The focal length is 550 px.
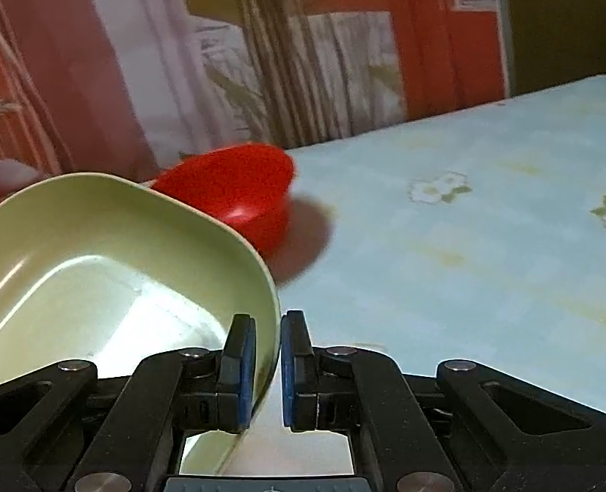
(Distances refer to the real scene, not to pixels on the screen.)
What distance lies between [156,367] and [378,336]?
0.224 m

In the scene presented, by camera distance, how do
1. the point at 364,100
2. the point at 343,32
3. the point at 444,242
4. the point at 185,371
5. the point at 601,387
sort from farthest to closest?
1. the point at 364,100
2. the point at 343,32
3. the point at 444,242
4. the point at 601,387
5. the point at 185,371

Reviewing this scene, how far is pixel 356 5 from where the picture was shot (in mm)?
483

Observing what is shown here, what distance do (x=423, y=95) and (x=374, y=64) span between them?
0.197 feet

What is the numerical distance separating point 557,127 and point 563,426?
0.416 meters

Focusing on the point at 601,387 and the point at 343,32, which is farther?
the point at 343,32

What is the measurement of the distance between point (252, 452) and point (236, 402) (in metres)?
0.180

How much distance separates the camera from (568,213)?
0.340m

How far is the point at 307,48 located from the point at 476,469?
0.502 meters

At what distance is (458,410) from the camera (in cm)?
8.1

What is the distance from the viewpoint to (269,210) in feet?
1.148

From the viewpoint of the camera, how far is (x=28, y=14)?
50.2cm

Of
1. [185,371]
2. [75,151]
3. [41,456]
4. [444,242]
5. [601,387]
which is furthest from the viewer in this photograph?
[75,151]

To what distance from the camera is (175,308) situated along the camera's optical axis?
0.185 metres

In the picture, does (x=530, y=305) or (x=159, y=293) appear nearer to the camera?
(x=159, y=293)

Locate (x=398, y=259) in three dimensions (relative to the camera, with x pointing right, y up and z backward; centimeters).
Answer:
(6.2, -0.9, -35.1)

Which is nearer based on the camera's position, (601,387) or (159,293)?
(159,293)

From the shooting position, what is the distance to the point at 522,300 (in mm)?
294

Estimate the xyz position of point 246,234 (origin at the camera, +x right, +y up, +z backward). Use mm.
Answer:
(-36, 7, -345)

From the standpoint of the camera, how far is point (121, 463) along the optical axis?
62 mm

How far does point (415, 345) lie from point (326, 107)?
33.1 centimetres

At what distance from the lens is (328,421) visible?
9.9 cm

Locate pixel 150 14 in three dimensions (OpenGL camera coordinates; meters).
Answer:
(-0.154, 0.233, -0.504)
